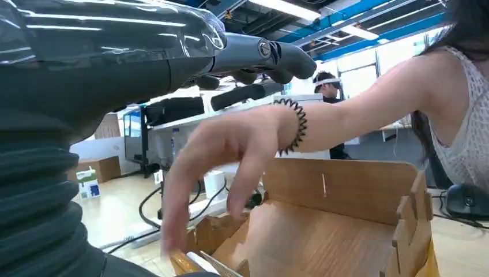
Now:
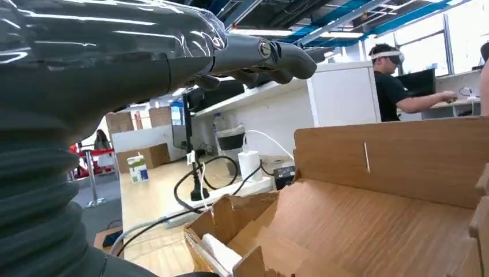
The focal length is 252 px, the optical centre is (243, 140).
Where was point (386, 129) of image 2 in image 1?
[338, 165]
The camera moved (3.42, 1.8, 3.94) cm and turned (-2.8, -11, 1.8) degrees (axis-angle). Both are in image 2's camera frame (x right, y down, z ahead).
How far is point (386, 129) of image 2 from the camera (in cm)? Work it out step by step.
Same point in image 1: (338, 165)
Lens distortion: small
Corrected for the turn = (338, 165) rotated by (2.8, 11, -1.8) degrees = (399, 150)
Parallax in y = 150 - 129 = 21 px
Pixels from centre = 150 - 140 = 10 px
Depth = (focal length · move down - pixels from centre · move ahead) / parallax = (252 · 1.8 - 10 · 3.94) / 21 = (453.6 - 39.4) / 21 = 414.2 / 21 = 19.7 cm
